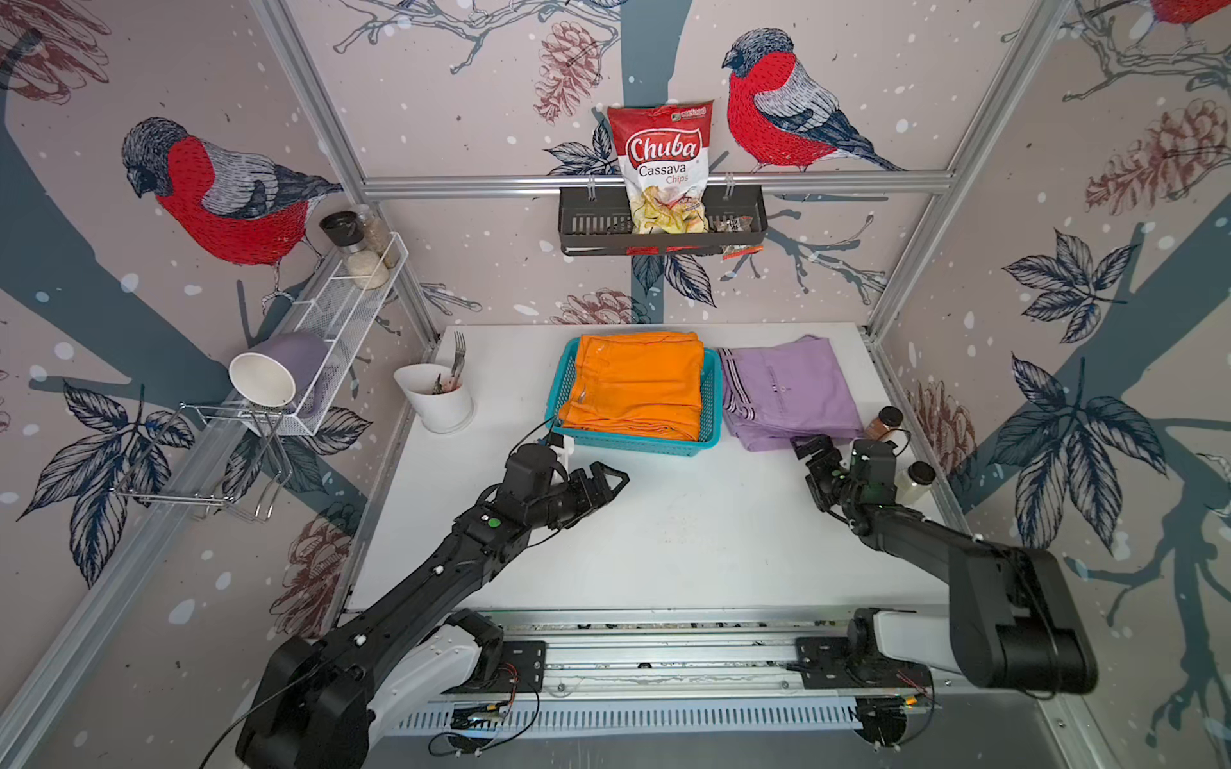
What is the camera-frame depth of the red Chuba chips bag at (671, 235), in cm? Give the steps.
Edge pixels: (636, 236), (706, 234)
Actual size ≈ 13.4 cm
Size in the image = sqrt((706 - 636)^2 + (236 - 234)^2) = 70 px
Focal length ≈ 470 px
Distance from the camera = focal length * actual size / size in the image = 470 * 13.4 / 70 = 90.0 cm
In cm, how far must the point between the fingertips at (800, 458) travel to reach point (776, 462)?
7.8
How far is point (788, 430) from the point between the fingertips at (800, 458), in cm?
10.7
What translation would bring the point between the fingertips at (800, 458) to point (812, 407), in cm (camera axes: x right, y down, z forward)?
6.7, -9.2, 11.3
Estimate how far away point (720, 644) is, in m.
0.78
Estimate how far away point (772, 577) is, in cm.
84.6
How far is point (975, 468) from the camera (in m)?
0.93
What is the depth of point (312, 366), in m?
0.68
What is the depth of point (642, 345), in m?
1.03
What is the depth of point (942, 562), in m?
0.52
